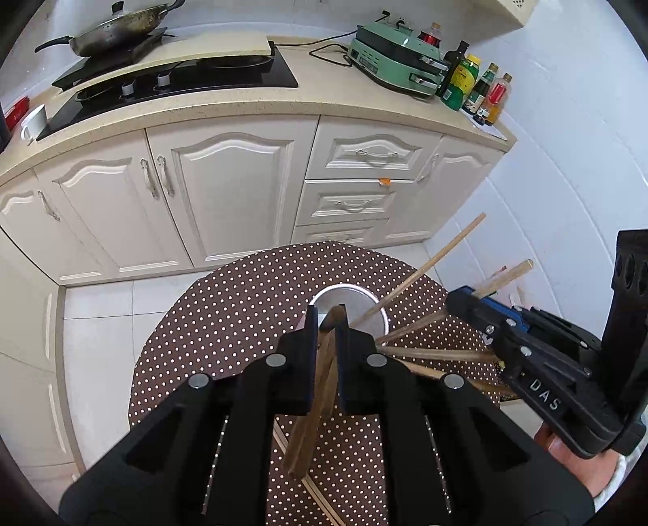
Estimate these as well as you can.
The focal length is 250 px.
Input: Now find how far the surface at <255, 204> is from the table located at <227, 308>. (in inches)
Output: approx. 19.0 inches
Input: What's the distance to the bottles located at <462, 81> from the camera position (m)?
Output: approx. 0.630 meters
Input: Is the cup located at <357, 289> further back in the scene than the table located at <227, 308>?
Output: no
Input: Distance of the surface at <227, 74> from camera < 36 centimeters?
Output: no
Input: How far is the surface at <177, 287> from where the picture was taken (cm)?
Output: approx. 93.5 centimeters
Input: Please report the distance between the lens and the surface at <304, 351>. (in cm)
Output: approx. 8.4 centimeters
